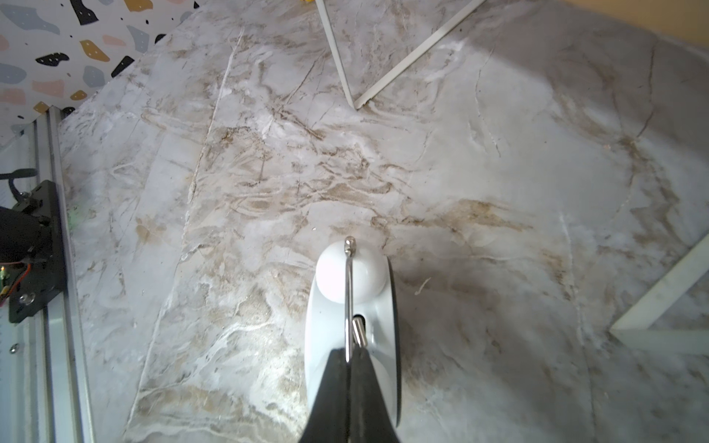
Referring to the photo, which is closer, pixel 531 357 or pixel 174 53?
pixel 531 357

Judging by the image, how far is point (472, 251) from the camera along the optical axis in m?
0.198

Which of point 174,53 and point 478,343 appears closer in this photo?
point 478,343

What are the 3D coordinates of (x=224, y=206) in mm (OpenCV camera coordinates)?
(-143, -14, 283)

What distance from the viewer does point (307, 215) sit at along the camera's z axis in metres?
0.250

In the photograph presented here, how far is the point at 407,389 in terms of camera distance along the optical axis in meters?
0.177

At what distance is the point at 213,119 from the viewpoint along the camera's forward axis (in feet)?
1.127

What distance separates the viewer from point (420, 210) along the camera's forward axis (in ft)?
0.725

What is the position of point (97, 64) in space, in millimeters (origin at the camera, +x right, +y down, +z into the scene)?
(-501, -290, 491)

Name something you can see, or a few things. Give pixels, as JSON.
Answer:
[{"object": "thin silver wire handle", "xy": [348, 299]}]

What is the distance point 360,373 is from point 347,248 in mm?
54

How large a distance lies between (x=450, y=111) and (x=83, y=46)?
0.674 metres

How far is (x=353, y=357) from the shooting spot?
0.088m

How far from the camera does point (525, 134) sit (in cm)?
21.9

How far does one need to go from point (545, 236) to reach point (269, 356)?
23.9 cm

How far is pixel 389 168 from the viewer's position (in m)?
0.244

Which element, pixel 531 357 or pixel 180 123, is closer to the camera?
pixel 531 357

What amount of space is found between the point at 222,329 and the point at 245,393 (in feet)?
0.187
